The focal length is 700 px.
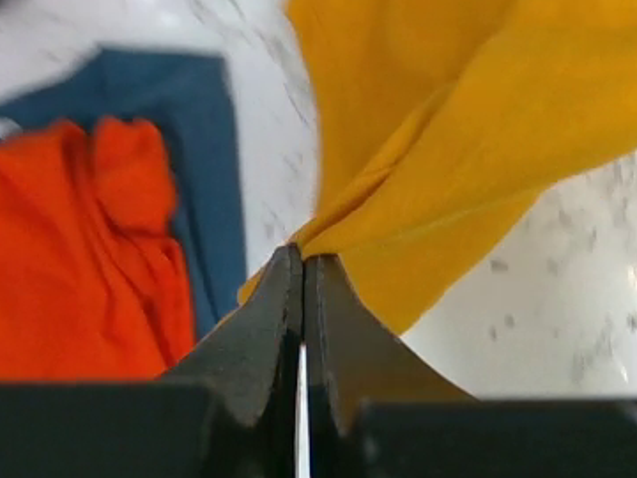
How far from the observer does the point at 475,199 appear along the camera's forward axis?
0.165 meters

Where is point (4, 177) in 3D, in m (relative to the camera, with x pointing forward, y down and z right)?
(0.413, -0.037, -0.189)

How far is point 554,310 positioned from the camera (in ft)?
1.375

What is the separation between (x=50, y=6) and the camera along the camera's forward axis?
0.472 meters

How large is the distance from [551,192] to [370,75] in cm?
13.1

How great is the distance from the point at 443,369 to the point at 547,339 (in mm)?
64

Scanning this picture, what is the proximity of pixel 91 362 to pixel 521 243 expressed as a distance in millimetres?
263

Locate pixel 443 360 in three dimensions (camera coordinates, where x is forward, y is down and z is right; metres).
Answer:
(0.427, 0.072, 0.075)

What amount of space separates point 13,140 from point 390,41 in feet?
0.789

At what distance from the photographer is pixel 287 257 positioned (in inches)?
5.17

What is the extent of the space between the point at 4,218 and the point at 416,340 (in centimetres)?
25.6

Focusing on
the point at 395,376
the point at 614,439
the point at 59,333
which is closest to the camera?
the point at 614,439

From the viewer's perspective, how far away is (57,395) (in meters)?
0.035

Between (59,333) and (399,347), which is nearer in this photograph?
(399,347)

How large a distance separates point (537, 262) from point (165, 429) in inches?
16.21

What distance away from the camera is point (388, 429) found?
0.034 m

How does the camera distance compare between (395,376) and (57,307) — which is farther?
(57,307)

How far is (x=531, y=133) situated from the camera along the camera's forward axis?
0.534 feet

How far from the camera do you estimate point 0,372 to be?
407mm

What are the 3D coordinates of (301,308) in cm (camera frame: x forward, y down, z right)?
(10.7, 1.0, -0.3)

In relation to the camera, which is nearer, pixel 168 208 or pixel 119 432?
pixel 119 432

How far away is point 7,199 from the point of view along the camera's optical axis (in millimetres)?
409

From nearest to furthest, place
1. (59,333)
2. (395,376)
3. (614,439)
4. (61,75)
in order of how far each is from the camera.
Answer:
(614,439) → (395,376) → (59,333) → (61,75)
